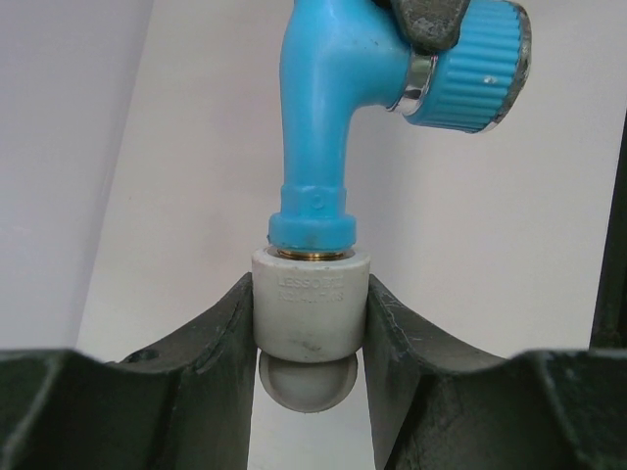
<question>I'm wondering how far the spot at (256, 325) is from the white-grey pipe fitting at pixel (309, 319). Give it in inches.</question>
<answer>approx. 0.8 inches</answer>
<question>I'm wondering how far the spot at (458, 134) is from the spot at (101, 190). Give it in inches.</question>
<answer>approx. 23.6 inches</answer>
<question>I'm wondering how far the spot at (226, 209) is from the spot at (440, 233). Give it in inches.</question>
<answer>approx. 10.8 inches</answer>
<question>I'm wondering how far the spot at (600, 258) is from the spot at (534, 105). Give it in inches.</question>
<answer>approx. 5.2 inches</answer>
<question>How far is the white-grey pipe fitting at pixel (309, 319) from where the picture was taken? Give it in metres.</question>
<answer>approx. 0.109 metres</answer>
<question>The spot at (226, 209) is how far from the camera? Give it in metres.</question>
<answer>approx. 0.493 metres</answer>
